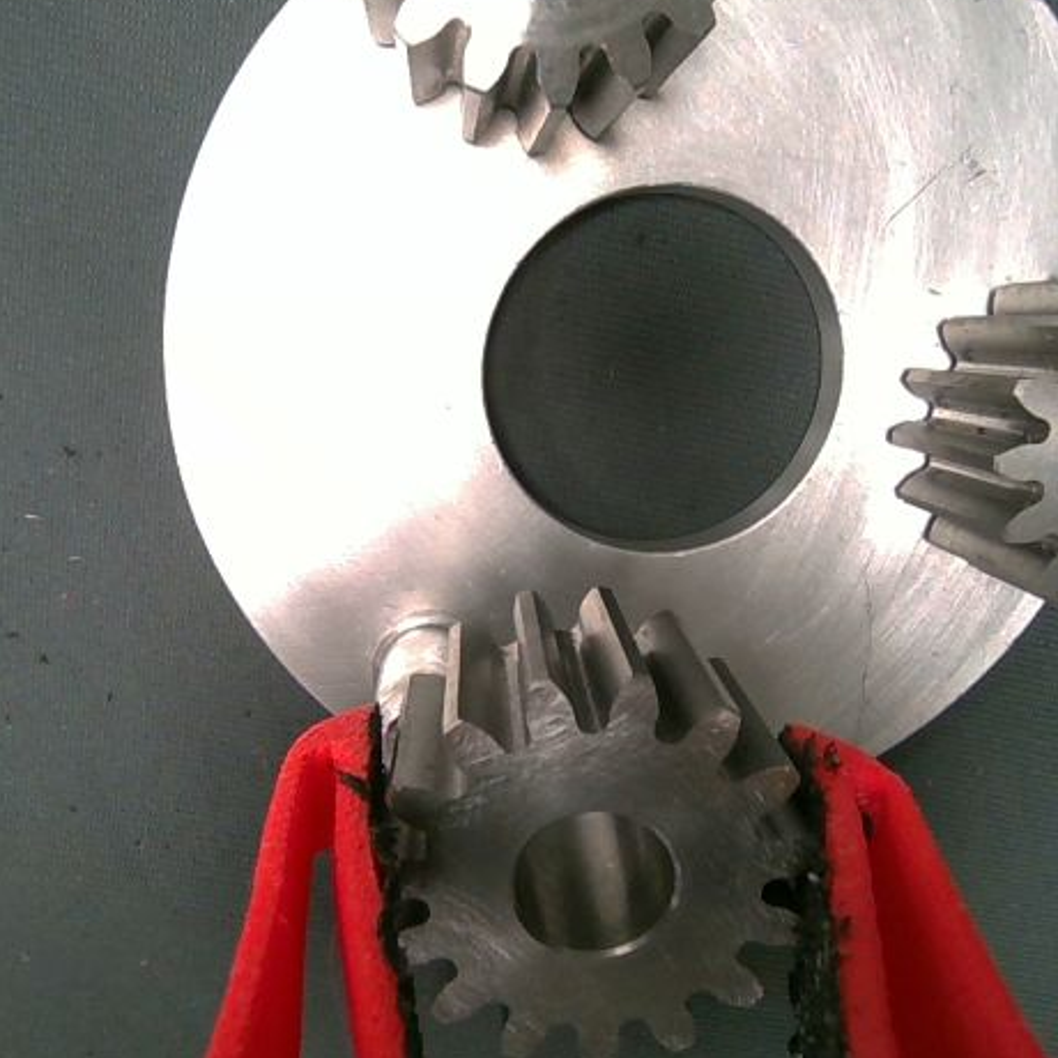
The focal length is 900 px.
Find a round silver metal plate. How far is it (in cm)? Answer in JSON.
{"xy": [902, 116], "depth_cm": 12.3}
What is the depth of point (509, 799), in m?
0.080
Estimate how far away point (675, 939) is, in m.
0.083
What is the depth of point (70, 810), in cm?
14.5
